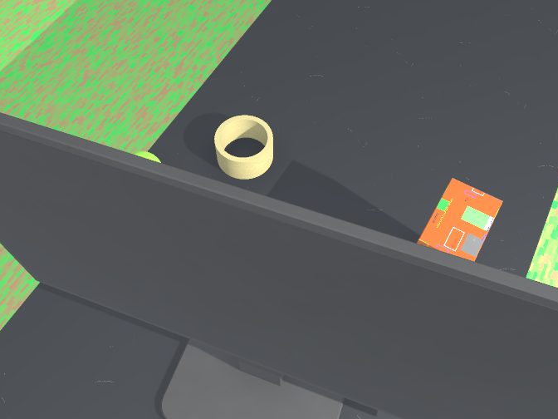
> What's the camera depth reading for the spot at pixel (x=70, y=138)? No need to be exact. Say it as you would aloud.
Three hundred thirty-two millimetres
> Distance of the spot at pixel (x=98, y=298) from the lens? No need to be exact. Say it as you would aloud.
Six hundred twenty-five millimetres
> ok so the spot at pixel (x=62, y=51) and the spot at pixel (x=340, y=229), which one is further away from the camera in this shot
The spot at pixel (x=62, y=51)
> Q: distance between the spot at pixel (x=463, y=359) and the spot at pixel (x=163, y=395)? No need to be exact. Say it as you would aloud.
Four hundred forty-four millimetres
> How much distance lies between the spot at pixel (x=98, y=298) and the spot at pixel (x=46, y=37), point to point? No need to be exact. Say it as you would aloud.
One thousand seven hundred sixty-five millimetres
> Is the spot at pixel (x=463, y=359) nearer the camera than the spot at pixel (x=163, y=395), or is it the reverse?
The spot at pixel (x=463, y=359)
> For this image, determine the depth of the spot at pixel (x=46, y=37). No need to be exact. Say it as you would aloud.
Two thousand seventy-one millimetres
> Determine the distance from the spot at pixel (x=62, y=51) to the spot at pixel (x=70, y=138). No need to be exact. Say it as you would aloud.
One thousand nine hundred fifteen millimetres
